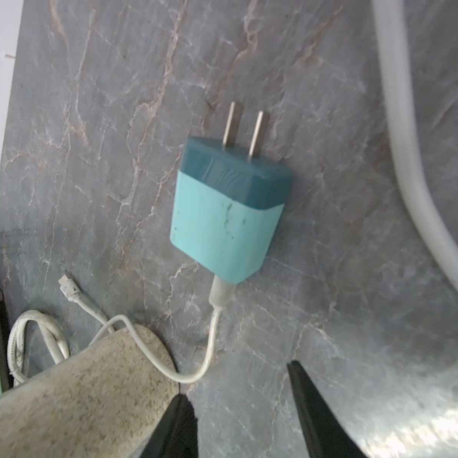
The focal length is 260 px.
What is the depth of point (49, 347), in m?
0.258
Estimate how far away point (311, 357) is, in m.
0.123
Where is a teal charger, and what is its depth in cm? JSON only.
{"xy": [233, 186], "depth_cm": 9.9}
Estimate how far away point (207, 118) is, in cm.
13.7
